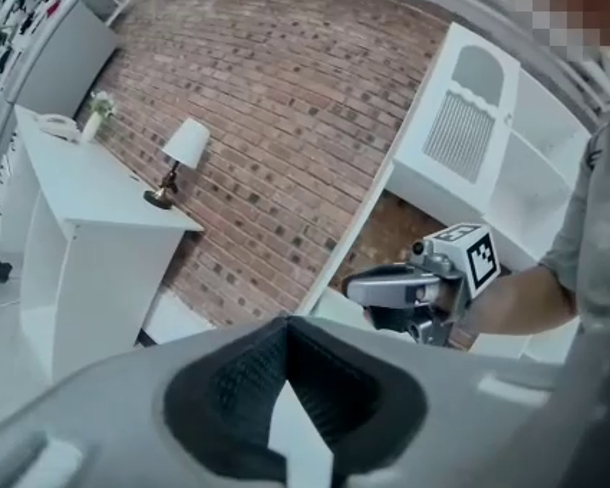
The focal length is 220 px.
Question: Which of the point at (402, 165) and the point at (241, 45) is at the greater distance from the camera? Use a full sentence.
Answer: Measured from the camera, the farther of the point at (402, 165) and the point at (241, 45) is the point at (241, 45).

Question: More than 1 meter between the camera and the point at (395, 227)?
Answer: Nope.

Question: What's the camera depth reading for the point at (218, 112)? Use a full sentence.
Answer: Judging by eye, the point at (218, 112) is 0.891 meters from the camera.

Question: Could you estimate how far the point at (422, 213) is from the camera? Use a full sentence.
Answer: The range from the camera to the point at (422, 213) is 0.831 meters.

